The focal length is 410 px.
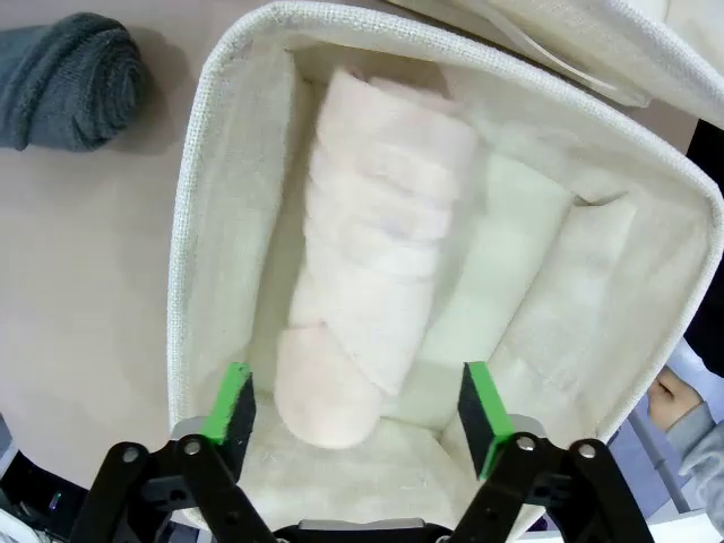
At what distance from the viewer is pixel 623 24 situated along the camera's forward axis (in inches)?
3.43

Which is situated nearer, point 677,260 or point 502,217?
point 677,260

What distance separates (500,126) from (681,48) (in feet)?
0.37

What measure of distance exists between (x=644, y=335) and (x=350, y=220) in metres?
0.17

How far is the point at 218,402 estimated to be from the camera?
115mm

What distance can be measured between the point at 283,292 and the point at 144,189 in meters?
0.12

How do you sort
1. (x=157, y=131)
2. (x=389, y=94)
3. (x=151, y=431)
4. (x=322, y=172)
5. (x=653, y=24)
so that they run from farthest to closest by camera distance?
(x=151, y=431) → (x=157, y=131) → (x=322, y=172) → (x=389, y=94) → (x=653, y=24)

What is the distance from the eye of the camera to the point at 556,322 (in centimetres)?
25.5

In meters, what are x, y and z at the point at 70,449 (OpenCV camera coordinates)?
(-0.349, 0.204, 0.373)

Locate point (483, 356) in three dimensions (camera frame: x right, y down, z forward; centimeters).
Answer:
(9.3, 5.9, 30.3)

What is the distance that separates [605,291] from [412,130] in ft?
0.53

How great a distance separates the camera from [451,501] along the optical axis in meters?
0.28

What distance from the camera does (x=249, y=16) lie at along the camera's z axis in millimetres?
100

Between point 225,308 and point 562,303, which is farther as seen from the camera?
point 562,303

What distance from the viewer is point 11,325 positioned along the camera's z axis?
0.947 ft

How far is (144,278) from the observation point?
267mm

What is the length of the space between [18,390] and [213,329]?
364 millimetres

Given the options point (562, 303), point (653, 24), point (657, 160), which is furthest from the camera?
point (562, 303)

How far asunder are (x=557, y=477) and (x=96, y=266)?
0.31 meters

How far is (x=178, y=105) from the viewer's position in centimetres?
21.3

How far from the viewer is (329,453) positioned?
0.942 feet

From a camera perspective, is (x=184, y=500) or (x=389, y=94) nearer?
(x=184, y=500)

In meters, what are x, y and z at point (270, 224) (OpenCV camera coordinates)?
(-0.052, -0.031, 0.228)
